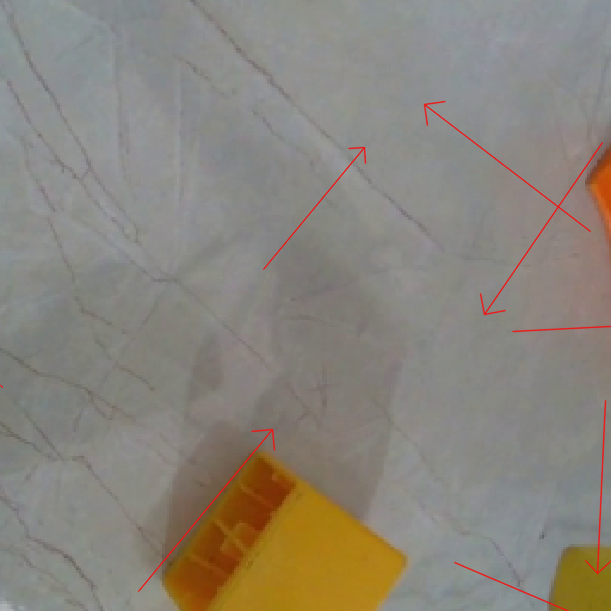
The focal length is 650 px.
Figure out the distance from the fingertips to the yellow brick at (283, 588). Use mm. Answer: approx. 28 mm
